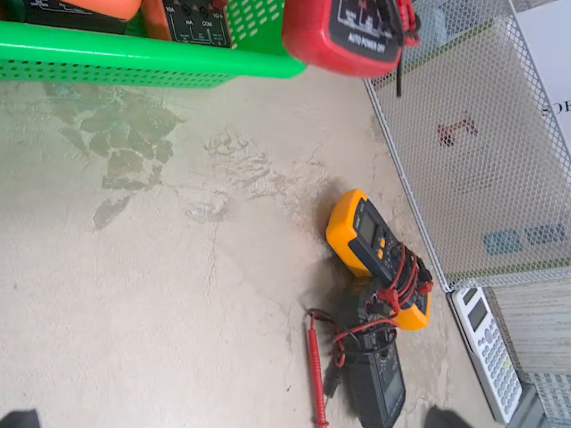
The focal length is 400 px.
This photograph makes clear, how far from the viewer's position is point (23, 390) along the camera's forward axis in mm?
210

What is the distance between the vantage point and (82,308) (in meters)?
0.242

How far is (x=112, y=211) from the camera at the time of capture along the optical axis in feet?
0.888

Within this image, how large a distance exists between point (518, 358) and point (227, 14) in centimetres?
65.3

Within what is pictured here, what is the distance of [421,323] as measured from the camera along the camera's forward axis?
423 millimetres

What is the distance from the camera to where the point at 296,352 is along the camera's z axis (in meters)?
0.361

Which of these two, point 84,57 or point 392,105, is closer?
point 84,57

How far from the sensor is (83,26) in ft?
0.736

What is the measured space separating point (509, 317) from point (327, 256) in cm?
42.1

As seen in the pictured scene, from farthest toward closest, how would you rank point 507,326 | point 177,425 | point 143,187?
1. point 507,326
2. point 143,187
3. point 177,425

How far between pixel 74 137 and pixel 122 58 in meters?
0.096

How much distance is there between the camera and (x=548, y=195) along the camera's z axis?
1.532 feet

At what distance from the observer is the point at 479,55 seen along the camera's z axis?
476mm

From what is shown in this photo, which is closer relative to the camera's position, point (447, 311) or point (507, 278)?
point (507, 278)

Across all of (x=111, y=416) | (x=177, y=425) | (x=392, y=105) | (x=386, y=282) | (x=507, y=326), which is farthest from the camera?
(x=507, y=326)

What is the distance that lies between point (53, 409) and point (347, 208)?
293mm

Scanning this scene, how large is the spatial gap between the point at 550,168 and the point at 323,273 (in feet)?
0.872

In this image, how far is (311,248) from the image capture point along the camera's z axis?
0.405m

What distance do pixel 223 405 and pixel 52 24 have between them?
0.872 ft

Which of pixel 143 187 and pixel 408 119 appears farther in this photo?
pixel 408 119

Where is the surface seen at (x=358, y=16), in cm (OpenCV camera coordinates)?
(3.5, -9.3, 20.5)

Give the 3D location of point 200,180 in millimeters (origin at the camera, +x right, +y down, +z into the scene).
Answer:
(-73, -27, 331)

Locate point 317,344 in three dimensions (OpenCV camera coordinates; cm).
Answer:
(2.5, 10.7, 36.5)
